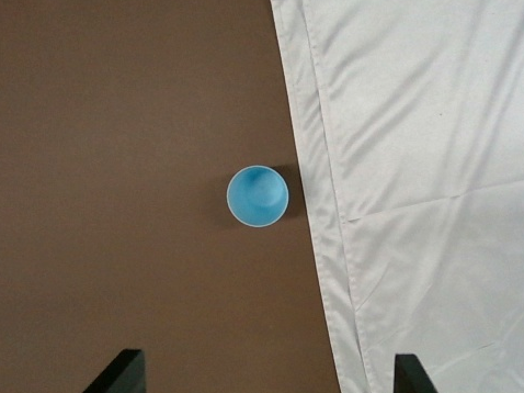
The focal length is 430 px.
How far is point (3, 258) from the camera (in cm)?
63.5
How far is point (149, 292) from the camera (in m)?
0.637
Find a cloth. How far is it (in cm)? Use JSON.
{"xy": [465, 78], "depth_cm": 56.9}
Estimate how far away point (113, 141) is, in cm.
60.0
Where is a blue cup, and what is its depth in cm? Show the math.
Pixel: (258, 193)
Opposite edges: (227, 196), (288, 196)
Size in the image = 288 - 227 = 61 px
True size ~ 8.3 cm
Distance = focal length * true size / size in the image = 430 * 8.3 / 61 = 58.5 cm
